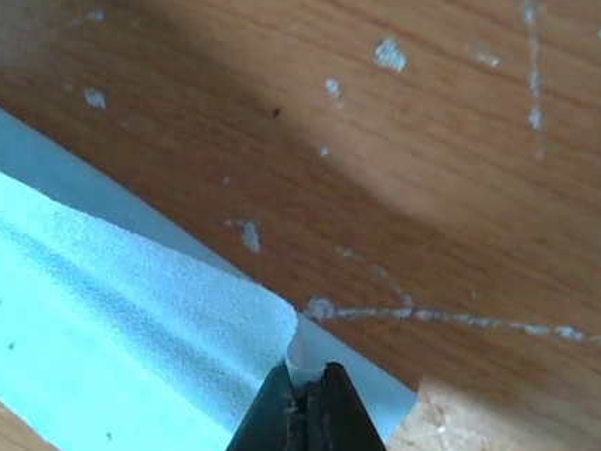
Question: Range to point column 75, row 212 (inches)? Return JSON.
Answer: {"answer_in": 5}

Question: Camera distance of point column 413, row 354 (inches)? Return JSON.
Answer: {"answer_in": 4}

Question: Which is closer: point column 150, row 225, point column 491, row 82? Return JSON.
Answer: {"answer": "point column 491, row 82"}

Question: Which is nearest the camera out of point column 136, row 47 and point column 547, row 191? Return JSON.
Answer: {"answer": "point column 547, row 191"}

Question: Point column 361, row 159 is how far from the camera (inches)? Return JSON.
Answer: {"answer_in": 4}

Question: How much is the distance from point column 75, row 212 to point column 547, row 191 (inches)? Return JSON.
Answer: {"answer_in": 4}

